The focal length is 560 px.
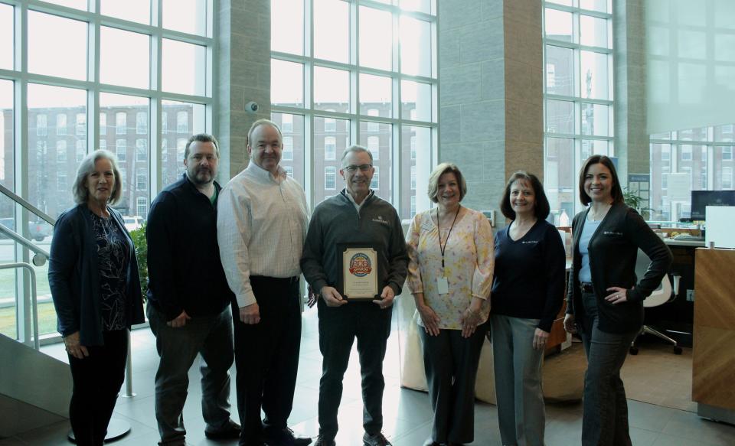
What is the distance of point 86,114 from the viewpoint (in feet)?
21.9

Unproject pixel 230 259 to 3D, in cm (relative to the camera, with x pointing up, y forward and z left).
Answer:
(-20, 299, 74)

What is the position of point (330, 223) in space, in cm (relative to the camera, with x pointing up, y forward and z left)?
(0, 316, 21)

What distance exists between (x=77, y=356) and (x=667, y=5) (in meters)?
14.8

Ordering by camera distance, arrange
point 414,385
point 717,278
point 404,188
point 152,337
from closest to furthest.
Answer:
point 717,278, point 414,385, point 152,337, point 404,188

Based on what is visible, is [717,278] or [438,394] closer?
[438,394]

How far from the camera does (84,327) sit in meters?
2.78

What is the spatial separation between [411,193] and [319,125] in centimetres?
227

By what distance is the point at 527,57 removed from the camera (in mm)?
6160

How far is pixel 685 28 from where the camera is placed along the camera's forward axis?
13.0 meters

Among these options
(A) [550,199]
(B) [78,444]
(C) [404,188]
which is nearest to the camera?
(B) [78,444]

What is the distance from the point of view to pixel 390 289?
3123 millimetres

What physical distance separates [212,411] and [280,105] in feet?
18.6

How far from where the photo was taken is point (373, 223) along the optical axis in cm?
317

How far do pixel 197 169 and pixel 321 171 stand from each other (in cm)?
571

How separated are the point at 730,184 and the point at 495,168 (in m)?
10.9

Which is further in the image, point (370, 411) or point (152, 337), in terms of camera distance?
point (152, 337)

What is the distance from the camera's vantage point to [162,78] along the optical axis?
23.8 ft

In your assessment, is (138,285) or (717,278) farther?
(717,278)

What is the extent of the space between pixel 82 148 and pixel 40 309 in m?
2.85

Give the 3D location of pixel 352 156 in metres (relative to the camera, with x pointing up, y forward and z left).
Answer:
(0.38, 3.18, 0.08)

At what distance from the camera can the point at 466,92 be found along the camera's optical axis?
6.19 meters

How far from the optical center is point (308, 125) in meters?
8.70
